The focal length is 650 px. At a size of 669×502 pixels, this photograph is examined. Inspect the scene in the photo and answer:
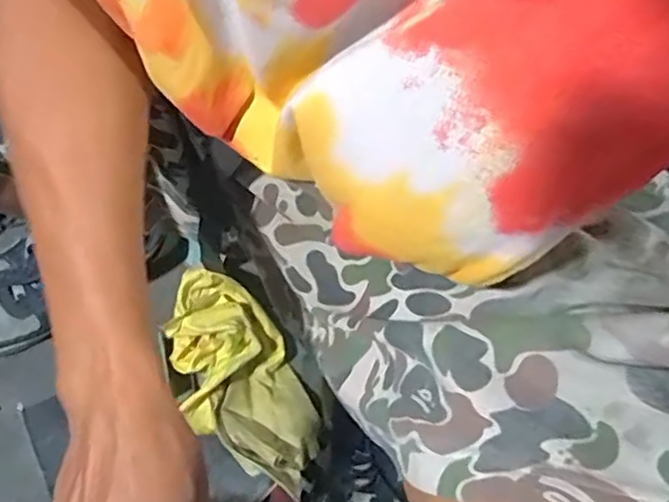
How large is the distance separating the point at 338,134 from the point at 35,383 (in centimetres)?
50.9

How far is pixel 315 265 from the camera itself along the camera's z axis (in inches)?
17.39

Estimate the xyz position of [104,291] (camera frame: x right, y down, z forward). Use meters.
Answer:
(-0.110, 0.019, 0.295)

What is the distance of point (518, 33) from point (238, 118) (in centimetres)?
17.6

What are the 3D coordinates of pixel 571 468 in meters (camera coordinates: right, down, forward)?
(0.090, 0.086, 0.265)

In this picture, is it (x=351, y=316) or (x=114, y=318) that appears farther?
(x=351, y=316)

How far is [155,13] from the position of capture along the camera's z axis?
0.927ft

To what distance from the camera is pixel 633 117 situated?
208mm

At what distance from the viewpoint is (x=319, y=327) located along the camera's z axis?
0.47 m

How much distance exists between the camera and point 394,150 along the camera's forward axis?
26.4 centimetres

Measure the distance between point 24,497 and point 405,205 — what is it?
1.763 ft

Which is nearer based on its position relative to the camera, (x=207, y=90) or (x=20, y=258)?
(x=207, y=90)

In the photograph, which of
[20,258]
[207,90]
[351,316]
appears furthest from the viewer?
[20,258]

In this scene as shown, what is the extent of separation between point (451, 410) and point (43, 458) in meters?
0.48

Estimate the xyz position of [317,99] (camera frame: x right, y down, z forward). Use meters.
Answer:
(-0.010, -0.062, 0.285)

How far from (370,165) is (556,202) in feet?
0.24

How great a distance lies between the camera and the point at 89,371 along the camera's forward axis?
0.969ft

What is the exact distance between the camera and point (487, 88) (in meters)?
0.23

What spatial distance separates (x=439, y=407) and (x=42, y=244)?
0.692 ft

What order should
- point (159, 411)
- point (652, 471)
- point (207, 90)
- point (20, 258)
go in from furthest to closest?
point (20, 258)
point (207, 90)
point (159, 411)
point (652, 471)

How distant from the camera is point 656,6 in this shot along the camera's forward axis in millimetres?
199

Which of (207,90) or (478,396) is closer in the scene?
(478,396)

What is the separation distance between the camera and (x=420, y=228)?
272 mm
